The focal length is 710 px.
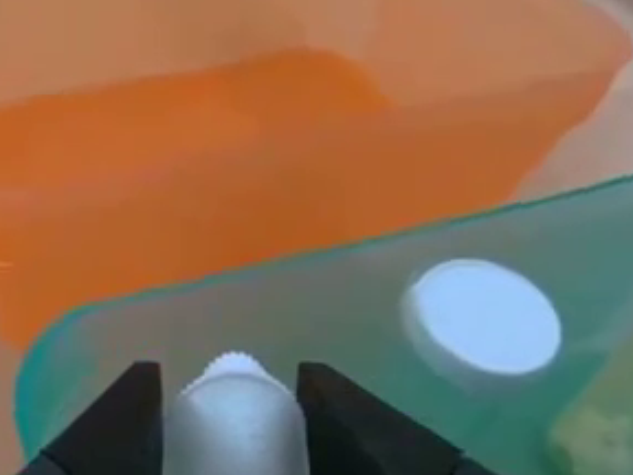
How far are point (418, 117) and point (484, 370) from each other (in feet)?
0.270

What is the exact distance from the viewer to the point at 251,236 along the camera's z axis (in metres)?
0.197

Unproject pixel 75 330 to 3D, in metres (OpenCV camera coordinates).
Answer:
(-0.039, 0.015, 0.112)

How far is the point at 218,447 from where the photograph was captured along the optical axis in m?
0.097

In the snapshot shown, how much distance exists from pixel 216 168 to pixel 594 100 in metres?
0.113

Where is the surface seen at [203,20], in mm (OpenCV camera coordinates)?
(-44, -83, 275)

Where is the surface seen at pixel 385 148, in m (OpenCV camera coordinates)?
(0.017, -0.023, 0.195)

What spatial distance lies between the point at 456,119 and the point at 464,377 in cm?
8.8

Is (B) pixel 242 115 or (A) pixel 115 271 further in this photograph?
(B) pixel 242 115

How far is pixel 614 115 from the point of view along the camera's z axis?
1.082 ft

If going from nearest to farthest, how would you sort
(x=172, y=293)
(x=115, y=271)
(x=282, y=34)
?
(x=172, y=293) → (x=115, y=271) → (x=282, y=34)

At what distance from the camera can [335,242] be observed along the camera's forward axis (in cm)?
22.2

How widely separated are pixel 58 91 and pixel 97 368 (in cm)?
17.1

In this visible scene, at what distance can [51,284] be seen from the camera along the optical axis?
16.8cm

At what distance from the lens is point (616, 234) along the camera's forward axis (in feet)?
0.591

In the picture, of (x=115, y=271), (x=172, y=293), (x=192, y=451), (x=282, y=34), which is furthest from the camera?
(x=282, y=34)

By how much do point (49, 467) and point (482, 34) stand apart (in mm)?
224

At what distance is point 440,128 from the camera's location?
200 mm

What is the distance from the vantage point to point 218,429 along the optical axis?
3.87 inches

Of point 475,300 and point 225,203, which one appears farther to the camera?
point 225,203

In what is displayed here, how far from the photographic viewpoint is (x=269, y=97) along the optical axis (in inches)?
11.07

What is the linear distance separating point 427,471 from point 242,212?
0.121m
